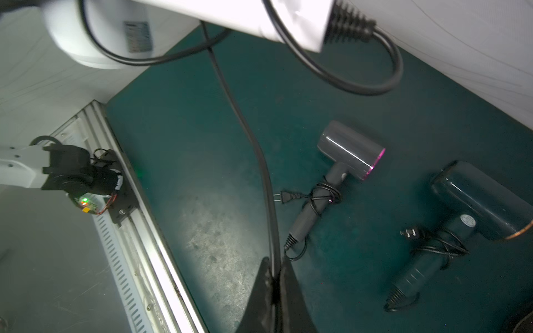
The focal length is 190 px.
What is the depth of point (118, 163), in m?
0.525
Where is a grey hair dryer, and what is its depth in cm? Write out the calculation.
Pixel: (356, 154)
Edge pixels: (289, 231), (360, 134)
Size in pixels = √((360 − 289)² + (231 − 134)²) = 120 px
Actual size ≈ 22.4 cm
Depth = focal length × actual size ÷ size in pixels = 190 × 22.4 ÷ 120 = 35.5 cm
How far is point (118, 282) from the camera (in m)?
0.434
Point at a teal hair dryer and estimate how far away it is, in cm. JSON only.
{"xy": [493, 213], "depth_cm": 29.3}
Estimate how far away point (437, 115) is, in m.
0.416
